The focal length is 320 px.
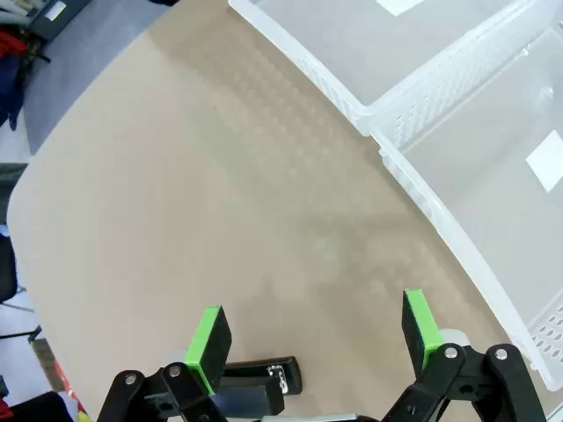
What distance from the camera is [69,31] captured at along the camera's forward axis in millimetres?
1731

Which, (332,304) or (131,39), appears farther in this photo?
(131,39)

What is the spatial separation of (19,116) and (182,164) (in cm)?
245.7

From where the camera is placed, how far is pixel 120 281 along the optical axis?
0.940ft

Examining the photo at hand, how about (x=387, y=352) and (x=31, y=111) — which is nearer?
(x=387, y=352)

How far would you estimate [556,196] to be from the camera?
0.653 feet

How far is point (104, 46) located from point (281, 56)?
1932 mm

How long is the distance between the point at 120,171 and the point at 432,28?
33.9cm

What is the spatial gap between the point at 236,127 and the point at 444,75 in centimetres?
17.6

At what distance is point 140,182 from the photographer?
0.292 meters

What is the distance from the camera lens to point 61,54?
1708 mm

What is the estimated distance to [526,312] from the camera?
0.645 ft

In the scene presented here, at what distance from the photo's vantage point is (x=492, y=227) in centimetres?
21.2

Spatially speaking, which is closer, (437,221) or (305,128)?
(437,221)

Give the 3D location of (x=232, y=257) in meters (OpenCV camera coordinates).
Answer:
(-0.041, 0.034, 0.261)

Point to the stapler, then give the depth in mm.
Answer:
(254, 381), 202 mm

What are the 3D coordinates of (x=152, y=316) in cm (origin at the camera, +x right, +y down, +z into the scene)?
(-12.2, 9.5, 27.4)

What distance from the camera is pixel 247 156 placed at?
0.267 m
